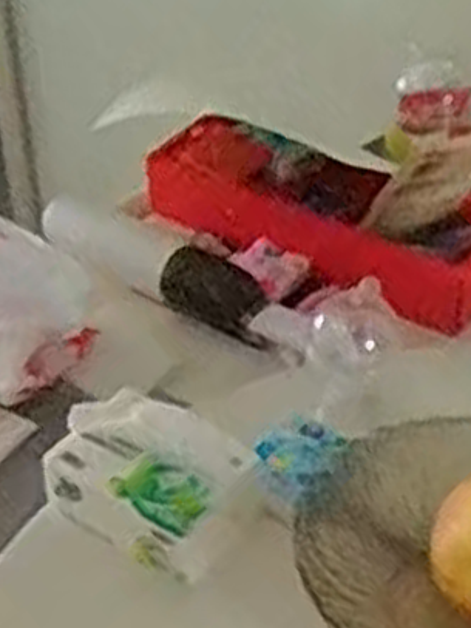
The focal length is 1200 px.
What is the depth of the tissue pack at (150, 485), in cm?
78.8
